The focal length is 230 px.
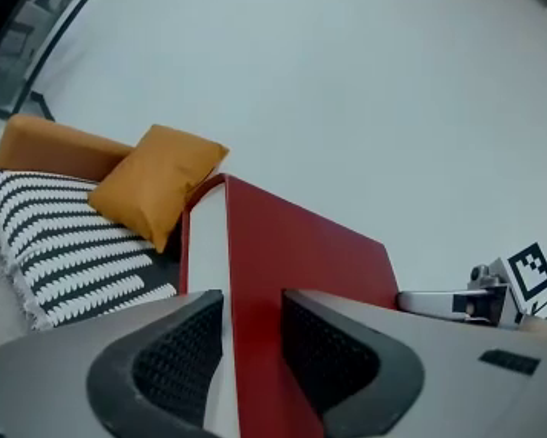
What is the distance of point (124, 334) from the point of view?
0.07 m

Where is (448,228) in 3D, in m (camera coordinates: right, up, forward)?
(0.692, -0.062, 0.826)

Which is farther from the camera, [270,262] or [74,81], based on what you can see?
[74,81]

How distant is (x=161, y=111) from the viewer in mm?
1046

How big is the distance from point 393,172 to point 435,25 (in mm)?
726

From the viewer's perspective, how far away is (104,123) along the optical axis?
1.15 meters

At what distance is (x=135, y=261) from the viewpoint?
0.69 meters

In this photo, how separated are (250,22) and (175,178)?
35.19 inches

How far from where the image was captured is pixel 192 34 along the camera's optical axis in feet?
3.21

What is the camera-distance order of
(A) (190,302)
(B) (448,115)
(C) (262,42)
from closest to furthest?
1. (A) (190,302)
2. (B) (448,115)
3. (C) (262,42)

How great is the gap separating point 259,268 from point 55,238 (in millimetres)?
693

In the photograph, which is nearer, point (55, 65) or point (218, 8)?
point (218, 8)

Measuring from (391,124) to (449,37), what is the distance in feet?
1.73

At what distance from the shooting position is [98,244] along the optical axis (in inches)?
23.87

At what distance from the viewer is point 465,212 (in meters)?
0.80

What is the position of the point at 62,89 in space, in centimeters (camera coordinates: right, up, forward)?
(-172.5, 99.0, 124.6)

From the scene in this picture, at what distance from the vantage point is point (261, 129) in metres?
0.94

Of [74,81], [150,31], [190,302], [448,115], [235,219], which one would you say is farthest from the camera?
[74,81]

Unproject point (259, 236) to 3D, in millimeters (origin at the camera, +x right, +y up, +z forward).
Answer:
(-8, -10, 133)

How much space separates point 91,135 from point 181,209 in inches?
19.82

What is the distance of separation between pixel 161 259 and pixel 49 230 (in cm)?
39.5

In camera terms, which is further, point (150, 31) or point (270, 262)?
point (150, 31)

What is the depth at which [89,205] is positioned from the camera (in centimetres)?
68.8
